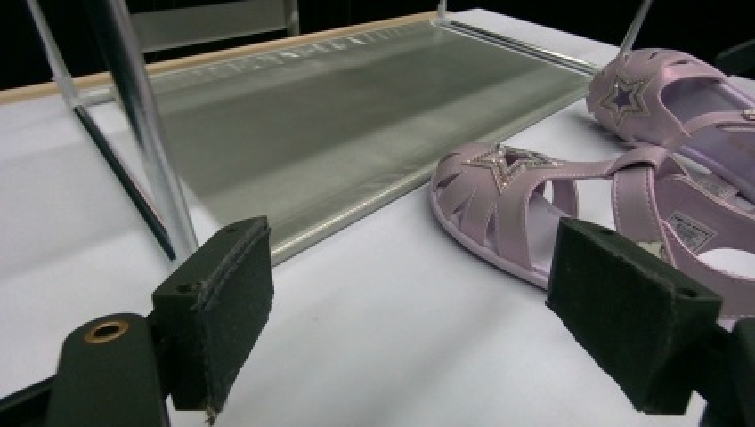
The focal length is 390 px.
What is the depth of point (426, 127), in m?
0.322
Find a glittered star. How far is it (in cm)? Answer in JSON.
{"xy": [622, 102], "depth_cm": 30.1}
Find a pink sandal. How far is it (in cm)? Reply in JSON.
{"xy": [495, 214], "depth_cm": 19.9}
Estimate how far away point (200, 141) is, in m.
0.290
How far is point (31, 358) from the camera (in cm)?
15.8
